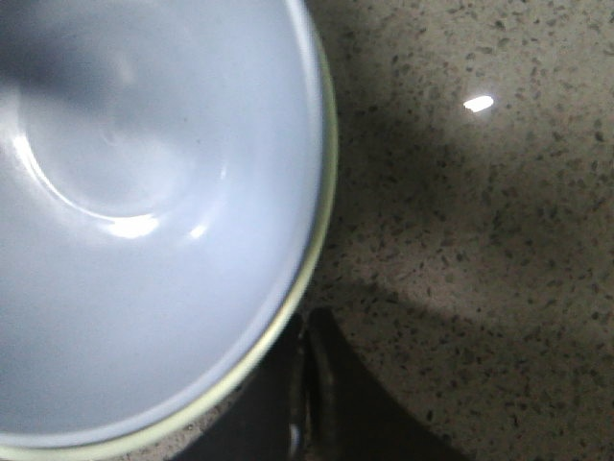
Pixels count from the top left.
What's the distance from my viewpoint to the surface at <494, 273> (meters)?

0.138 m

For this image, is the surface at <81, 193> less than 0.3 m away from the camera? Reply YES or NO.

YES

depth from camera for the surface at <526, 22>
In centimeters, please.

14.3 cm

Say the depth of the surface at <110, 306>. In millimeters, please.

135 mm

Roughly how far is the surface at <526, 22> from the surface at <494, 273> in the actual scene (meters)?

0.076 m

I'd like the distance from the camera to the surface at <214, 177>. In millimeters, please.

142 mm

